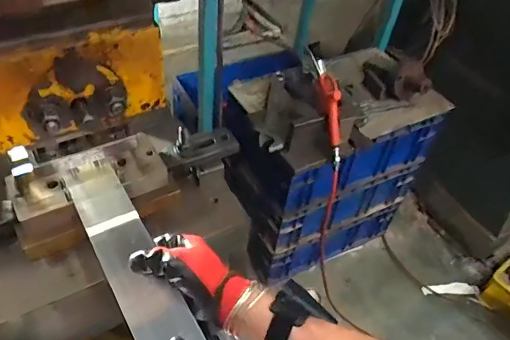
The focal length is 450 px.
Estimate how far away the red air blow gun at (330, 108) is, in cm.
94.7
